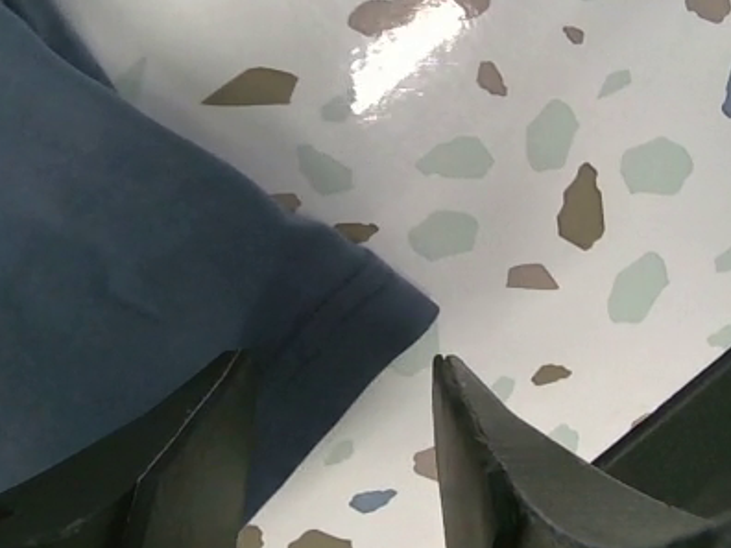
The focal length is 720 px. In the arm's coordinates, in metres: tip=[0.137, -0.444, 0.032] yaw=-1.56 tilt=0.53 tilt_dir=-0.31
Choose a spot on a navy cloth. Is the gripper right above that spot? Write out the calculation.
Navy cloth: at (13, 261)
Where the gripper would land: (331, 335)
Gap right in the picture ≈ -0.064 m
Gap up in the picture ≈ 0.021 m
Picture right, in the arm's axes = (cos(yaw), sin(yaw)) = (cos(-1.56), sin(-1.56)) = (0.011, -1.000)
Picture up, in the arm's axes = (-sin(yaw), cos(yaw)) = (1.000, 0.011)
Move = gap right × picture right + gap up × picture up = -0.064 × (0.011, -1.000) + 0.021 × (1.000, 0.011) = (0.020, 0.064) m
Target = tip + move = (0.137, -0.444) + (0.020, 0.064) = (0.157, -0.380) m
Length of the move = √(0.020² + 0.064²) = 0.067 m
Lined up (within 0.02 m)? 0.067 ≥ 0.02, so no
